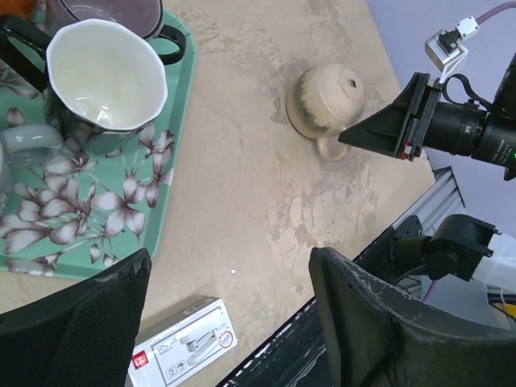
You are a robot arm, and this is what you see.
Input: Would lifting the green flowered tray at pixel (88, 205) straight up in the picture leave it on the left side of the image?
Output: Yes
Input: Judging by the camera image, is 'the gripper is not to the left of the glazed beige ceramic mug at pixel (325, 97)' false or true?
Output: False
Input: Suppose the glazed beige ceramic mug is slid to the left in the camera's view while the gripper stays still. Relative to the gripper, is the glazed beige ceramic mug moving toward it or away from it?
Output: Toward it
Input: Cutting the print down the middle and keeping only the right piece, would you still have most of the green flowered tray at pixel (88, 205)?
Output: No
